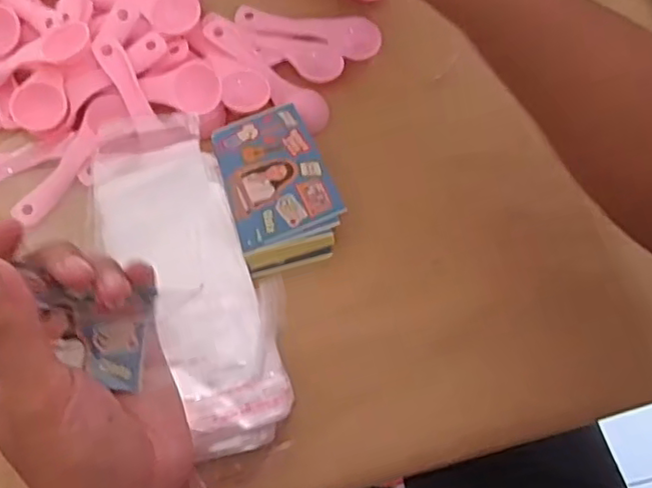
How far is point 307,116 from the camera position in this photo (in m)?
0.460

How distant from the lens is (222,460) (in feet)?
1.214

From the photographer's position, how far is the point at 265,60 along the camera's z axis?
46.0 centimetres

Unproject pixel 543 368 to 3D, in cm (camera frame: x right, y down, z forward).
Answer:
(14.9, 8.6, 42.5)

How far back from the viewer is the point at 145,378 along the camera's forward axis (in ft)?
1.025

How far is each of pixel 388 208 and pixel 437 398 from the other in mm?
138

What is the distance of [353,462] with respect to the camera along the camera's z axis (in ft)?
1.297

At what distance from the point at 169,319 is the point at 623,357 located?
0.298 meters

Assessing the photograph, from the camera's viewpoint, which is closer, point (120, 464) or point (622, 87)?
point (120, 464)

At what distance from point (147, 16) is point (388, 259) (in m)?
0.248

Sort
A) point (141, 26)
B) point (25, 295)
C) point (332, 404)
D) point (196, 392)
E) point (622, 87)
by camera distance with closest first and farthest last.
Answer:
1. point (25, 295)
2. point (622, 87)
3. point (196, 392)
4. point (332, 404)
5. point (141, 26)

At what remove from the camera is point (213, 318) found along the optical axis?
0.389 meters

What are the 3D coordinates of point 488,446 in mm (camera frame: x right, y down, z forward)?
(108, 136, 414)

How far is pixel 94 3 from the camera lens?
461mm

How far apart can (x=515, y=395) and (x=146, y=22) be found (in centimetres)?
37.2

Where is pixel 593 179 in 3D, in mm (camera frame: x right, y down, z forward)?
(155, -37, 359)

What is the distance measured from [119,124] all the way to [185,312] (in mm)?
149

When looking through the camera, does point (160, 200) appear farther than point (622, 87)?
Yes

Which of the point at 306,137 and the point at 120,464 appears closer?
the point at 120,464

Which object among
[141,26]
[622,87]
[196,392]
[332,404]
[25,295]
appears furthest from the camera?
[141,26]

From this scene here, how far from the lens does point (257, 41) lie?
1.512 ft

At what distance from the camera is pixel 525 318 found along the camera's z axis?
435 mm

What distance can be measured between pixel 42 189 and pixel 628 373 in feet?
1.369
